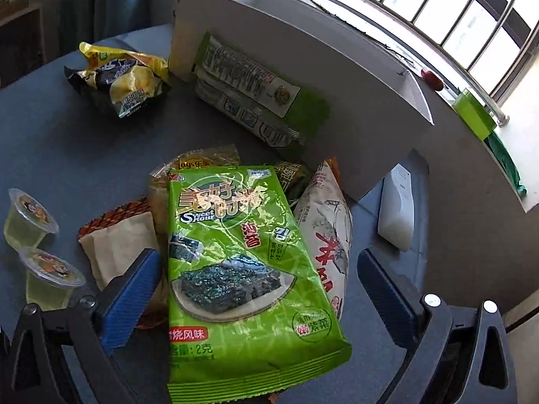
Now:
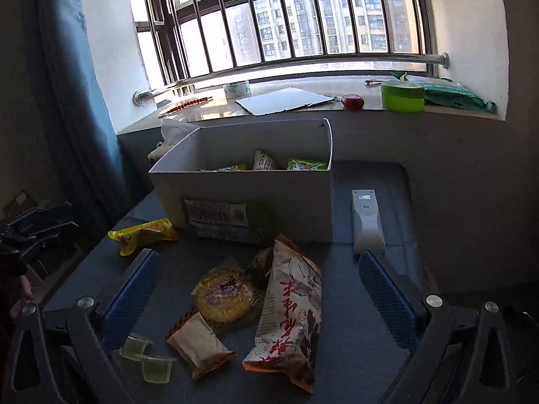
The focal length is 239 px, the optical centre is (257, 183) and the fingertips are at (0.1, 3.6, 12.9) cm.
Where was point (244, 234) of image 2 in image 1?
[266, 125]
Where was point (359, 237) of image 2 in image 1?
[395, 216]
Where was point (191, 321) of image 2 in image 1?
[131, 222]
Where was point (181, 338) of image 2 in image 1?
[104, 243]
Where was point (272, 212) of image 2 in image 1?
[324, 121]
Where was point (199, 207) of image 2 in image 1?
[227, 56]
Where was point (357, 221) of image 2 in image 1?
[393, 196]
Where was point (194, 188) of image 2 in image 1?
[234, 33]
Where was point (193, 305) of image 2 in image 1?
[146, 196]
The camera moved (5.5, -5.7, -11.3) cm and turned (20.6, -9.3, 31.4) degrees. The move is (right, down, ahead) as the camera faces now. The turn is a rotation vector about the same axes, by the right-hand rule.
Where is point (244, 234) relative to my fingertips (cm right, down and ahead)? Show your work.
In image 1: (266, 125)
Lens distortion: small
Corrected for the turn = (266, 125) rotated by (-20.6, 9.3, -31.4) degrees = (295, 201)
Parallax in x = 295 - 244 = 51 px
Pixels from centre = 295 - 257 = 38 px
Depth = (focal length · move right - pixels from centre · move ahead) / parallax = (239 · 5.5 - 38 · (-11.3)) / 51 = (1314.5 - (-429.4)) / 51 = 1743.9 / 51 = 34.2 cm
Right of the camera ≈ -2.0 cm
Down from the camera ≈ 7.4 cm
Offset = (right, down, depth) - fingertips = (-2.0, 7.4, 34.2) - (0.1, 3.6, 12.9) = (-2.1, 3.8, 21.3) cm
Is that point where the fingertips would close? no
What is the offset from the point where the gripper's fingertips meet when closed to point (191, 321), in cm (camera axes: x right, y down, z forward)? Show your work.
In image 1: (131, 222)
Lens distortion: too large to triangulate
Estimated depth ≈ 23.6 cm
Right of the camera ≈ -7.7 cm
Down from the camera ≈ 16.1 cm
Offset = (right, down, depth) - fingertips = (-7.7, 16.1, 23.6) - (0.1, 3.6, 12.9) = (-7.8, 12.5, 10.7) cm
Is that point where the fingertips would close? no
